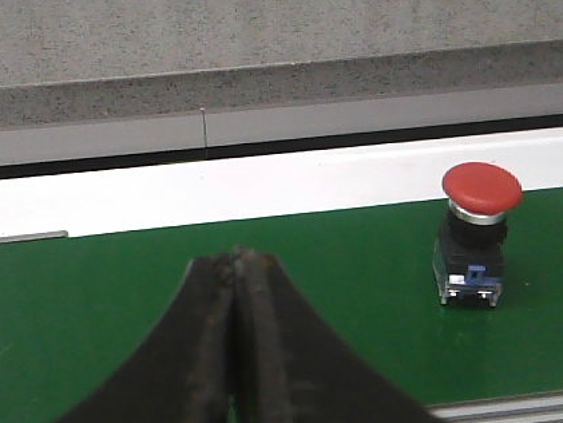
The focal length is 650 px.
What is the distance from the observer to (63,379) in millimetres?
346

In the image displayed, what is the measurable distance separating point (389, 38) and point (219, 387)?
1.794 ft

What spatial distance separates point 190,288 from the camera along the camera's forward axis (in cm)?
10.3

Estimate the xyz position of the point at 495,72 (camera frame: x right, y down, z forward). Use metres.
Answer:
(0.189, -0.123, 0.591)

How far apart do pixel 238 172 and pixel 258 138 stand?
0.132 feet

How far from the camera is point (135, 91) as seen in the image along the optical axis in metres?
0.550

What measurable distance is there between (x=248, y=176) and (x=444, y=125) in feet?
0.641

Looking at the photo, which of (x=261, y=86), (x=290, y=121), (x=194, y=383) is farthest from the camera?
(x=290, y=121)

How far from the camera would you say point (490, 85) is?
600mm

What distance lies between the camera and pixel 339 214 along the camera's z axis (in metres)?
0.442

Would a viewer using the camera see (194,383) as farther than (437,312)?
No

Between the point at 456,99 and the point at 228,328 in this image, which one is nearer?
the point at 228,328

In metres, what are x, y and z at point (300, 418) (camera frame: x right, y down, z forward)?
(0.002, 0.021, 0.071)

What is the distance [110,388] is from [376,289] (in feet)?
1.070

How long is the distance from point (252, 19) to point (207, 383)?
1.916ft

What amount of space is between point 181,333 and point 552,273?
35.5 centimetres

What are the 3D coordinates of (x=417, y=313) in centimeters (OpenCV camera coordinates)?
(7.4, 5.6, 37.7)

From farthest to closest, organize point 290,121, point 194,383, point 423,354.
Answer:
point 290,121 > point 423,354 > point 194,383

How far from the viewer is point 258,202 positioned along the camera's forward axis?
563 mm

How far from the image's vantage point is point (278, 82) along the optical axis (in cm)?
56.5

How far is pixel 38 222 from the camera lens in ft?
1.781

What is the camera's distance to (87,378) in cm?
34.6

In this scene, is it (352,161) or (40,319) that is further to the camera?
(352,161)
